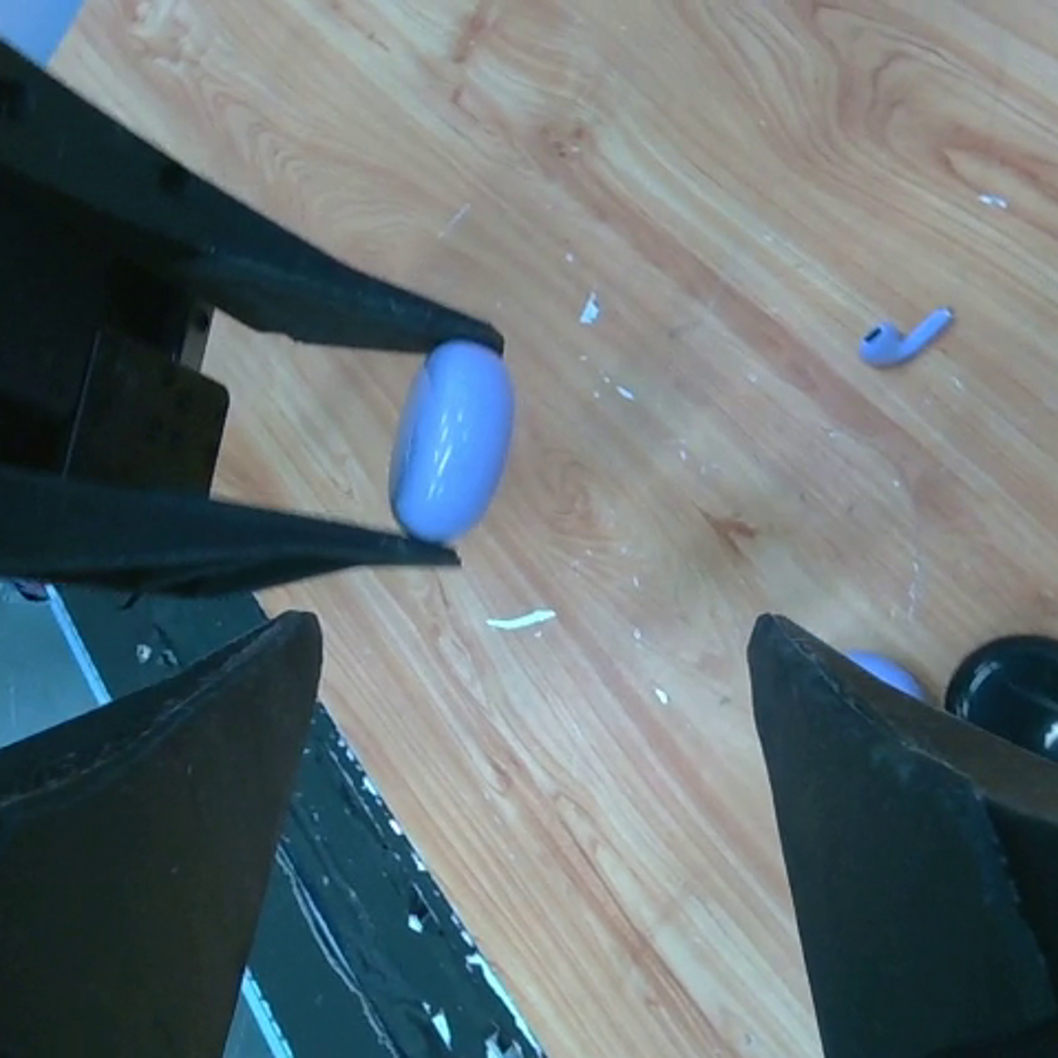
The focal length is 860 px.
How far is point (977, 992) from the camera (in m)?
0.070
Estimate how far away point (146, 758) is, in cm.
8.8
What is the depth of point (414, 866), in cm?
38.6
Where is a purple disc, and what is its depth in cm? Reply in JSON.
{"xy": [456, 425], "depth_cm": 19.2}
